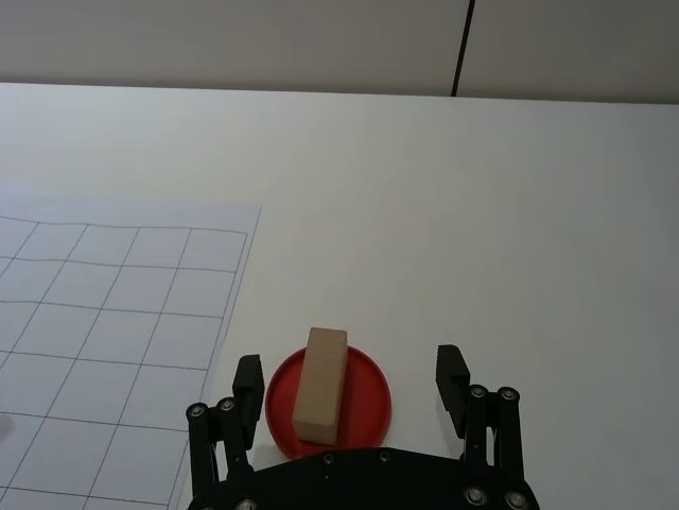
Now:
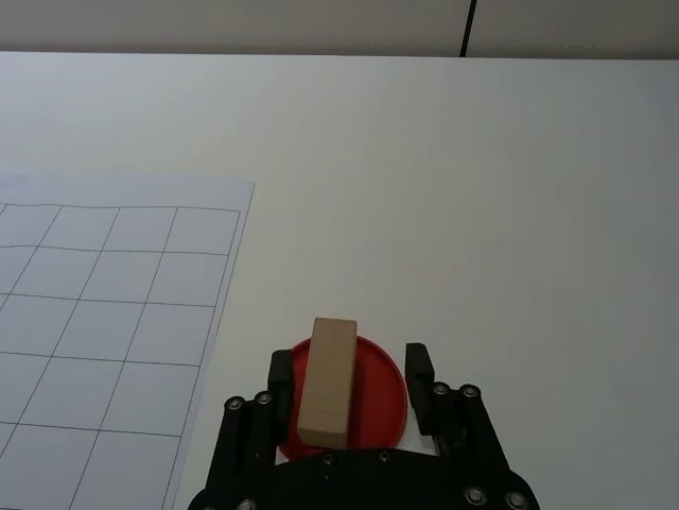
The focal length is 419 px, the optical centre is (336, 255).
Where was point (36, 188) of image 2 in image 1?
[65, 209]
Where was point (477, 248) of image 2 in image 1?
[461, 269]
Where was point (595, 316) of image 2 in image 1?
[566, 332]
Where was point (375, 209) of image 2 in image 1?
[369, 233]
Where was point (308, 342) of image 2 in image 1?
[305, 349]
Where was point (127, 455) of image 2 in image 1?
[142, 447]
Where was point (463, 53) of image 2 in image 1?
[454, 92]
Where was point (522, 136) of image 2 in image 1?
[505, 169]
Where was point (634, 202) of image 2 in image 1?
[605, 230]
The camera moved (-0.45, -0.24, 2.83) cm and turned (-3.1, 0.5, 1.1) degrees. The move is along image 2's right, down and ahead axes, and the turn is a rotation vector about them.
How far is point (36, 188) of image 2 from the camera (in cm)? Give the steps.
Same point in image 1: (65, 209)
Lens distortion: small
Without the rotation = (65, 209) rotated by (3.1, -0.5, -1.1) degrees = (57, 191)
Disparity in x = 57 − 36 = 21 px
Pixels from centre = 57 − 336 = -279 px
Depth = (focal length × move right − pixels from centre × move ahead) ÷ disparity = (419 × (-0.45) − (-279) × 2.83) ÷ 21 = (-188.55 − (-789.57)) ÷ 21 = 601.02 ÷ 21 = 28.6 cm
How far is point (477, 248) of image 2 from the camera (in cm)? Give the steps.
Same point in image 1: (461, 269)
Lens distortion: small
Without the rotation = (461, 269) rotated by (3.1, -0.5, -1.1) degrees = (457, 244)
Disparity in x = 457 − 477 = -20 px
Pixels from centre = 457 − 336 = 121 px
Depth = (focal length × move right − pixels from centre × move ahead) ÷ disparity = (419 × (-0.45) − 121 × 2.83) ÷ (-20) = (-188.55 − 342.43) ÷ (-20) = -530.98 ÷ (-20) = 26.5 cm
